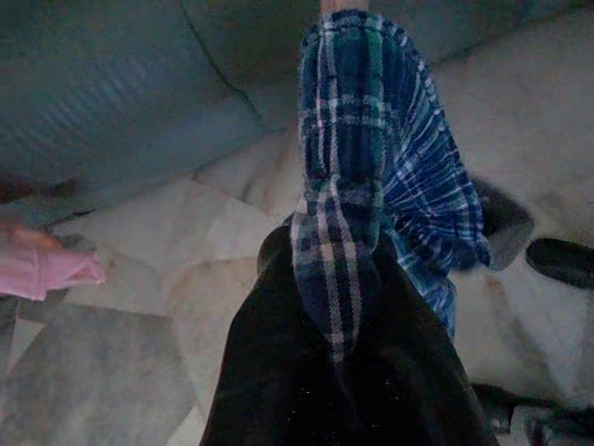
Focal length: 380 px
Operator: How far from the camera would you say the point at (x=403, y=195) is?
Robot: Roughly 129 mm.
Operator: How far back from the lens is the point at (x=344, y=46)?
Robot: Roughly 70 mm.
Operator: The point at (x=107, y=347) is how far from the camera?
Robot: Roughly 854 mm.
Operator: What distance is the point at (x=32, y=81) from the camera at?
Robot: Roughly 525 mm.
